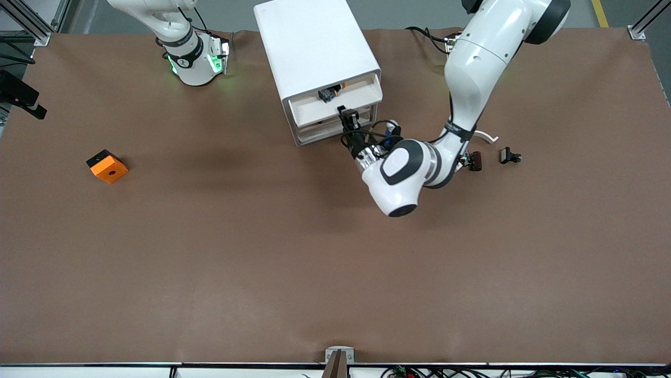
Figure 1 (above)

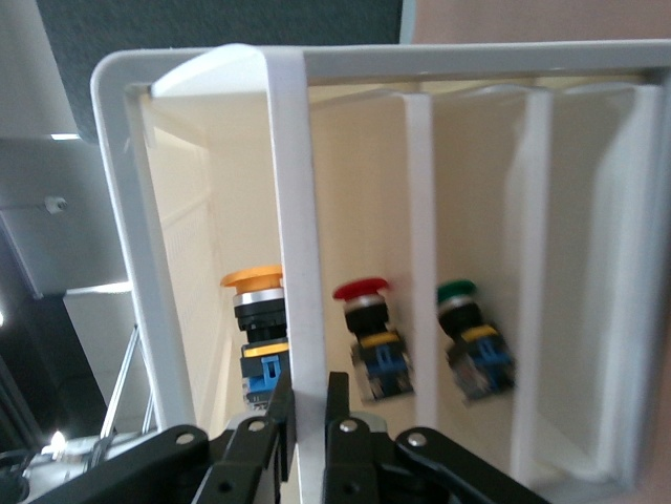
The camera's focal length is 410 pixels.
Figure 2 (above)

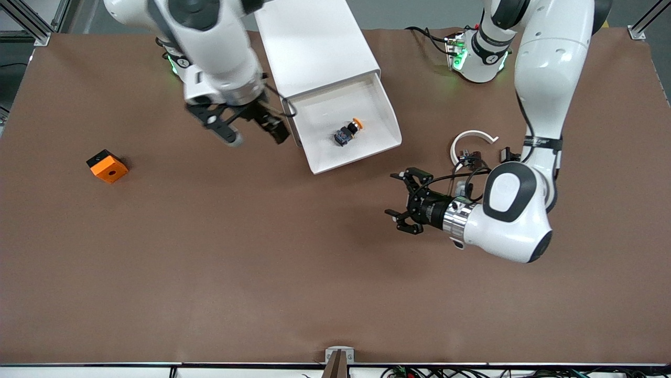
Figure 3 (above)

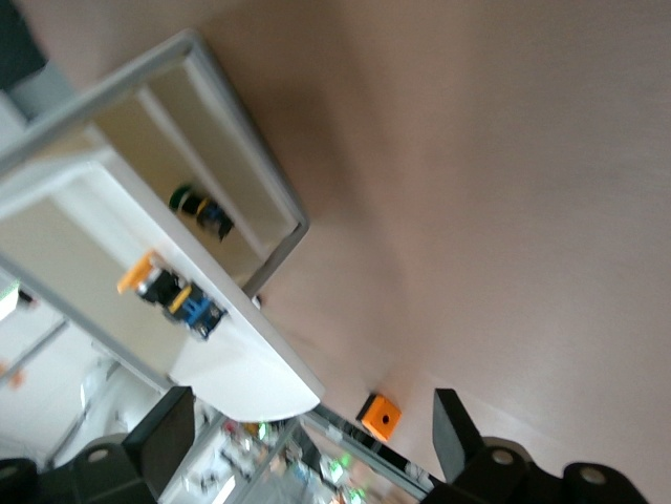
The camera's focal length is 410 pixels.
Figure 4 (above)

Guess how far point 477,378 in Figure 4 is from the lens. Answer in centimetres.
The z-distance from the camera to point 477,378 in Figure 4 is 63.0 cm.
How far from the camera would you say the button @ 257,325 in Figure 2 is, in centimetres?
The button @ 257,325 in Figure 2 sits 27.1 cm from the camera.
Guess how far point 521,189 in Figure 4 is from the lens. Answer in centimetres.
Point 521,189 in Figure 4 has a depth from the camera of 34.0 cm.
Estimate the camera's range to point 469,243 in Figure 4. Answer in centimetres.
In camera coordinates, point 469,243 in Figure 4 has a depth of 42.3 cm.
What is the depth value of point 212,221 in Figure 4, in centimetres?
The range from the camera to point 212,221 in Figure 4 is 49.7 cm.
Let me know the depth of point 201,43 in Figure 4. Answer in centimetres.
The z-distance from the camera to point 201,43 in Figure 4 is 43.8 cm.
